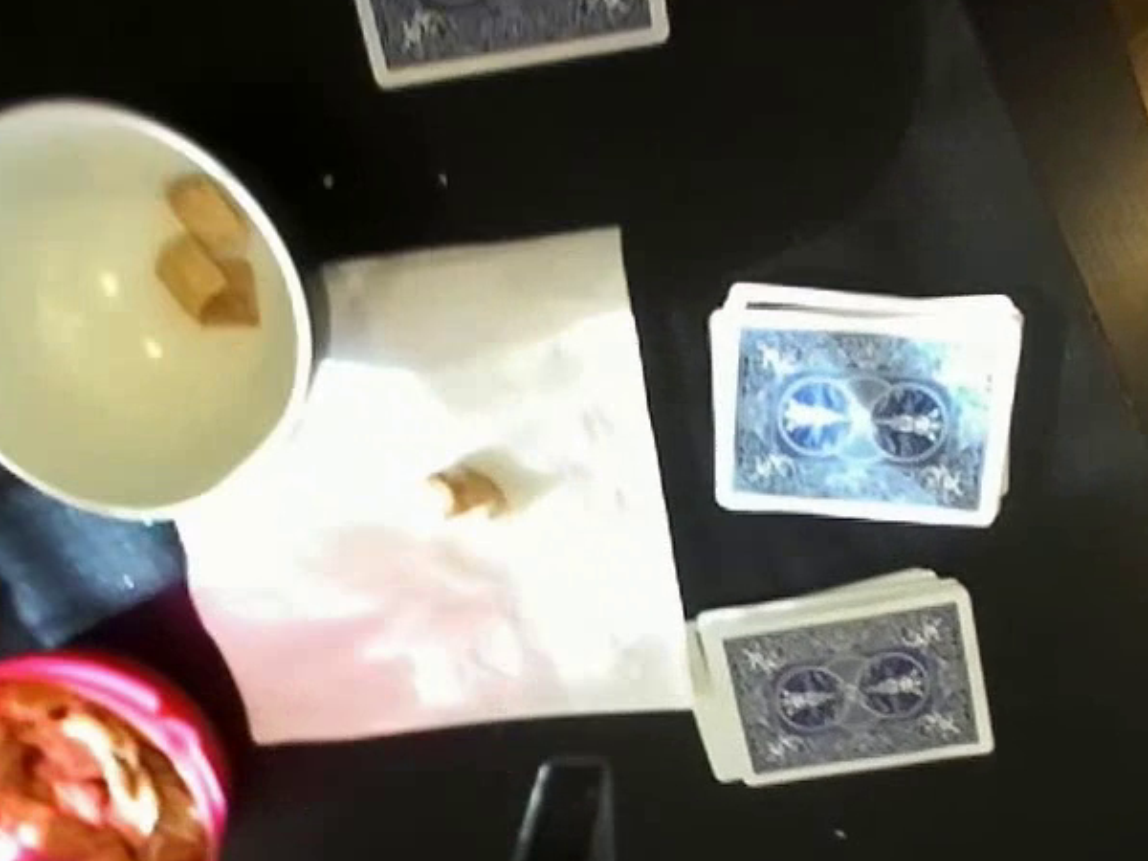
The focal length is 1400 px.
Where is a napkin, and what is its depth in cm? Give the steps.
Position in the image: (435, 651)
Endpoints: (178, 523), (657, 468)
Size in the image = sqrt((657 - 178)^2 + (523 - 468)^2) = 482 px
Actual size ≈ 16.5 cm
Depth = focal length * actual size / size in the image = 1400 * 16.5 / 482 = 47.9 cm
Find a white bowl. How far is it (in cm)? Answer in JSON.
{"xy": [88, 310], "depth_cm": 43.7}
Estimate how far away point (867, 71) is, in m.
0.401
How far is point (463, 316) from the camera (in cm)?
43.6
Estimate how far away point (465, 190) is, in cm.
42.7
